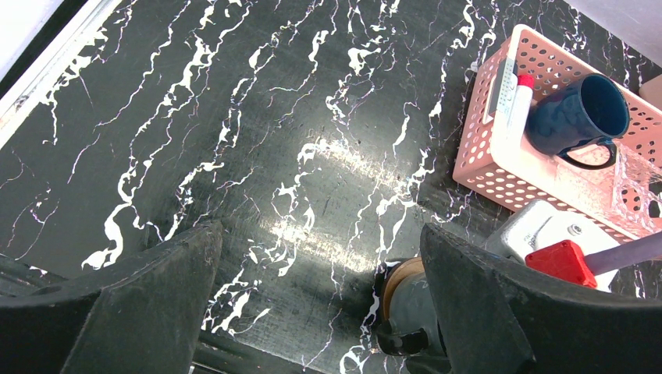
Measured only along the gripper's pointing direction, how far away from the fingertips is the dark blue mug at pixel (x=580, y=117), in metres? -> 0.249
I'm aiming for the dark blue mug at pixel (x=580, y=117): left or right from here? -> right
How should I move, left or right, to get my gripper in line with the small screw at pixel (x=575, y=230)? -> right
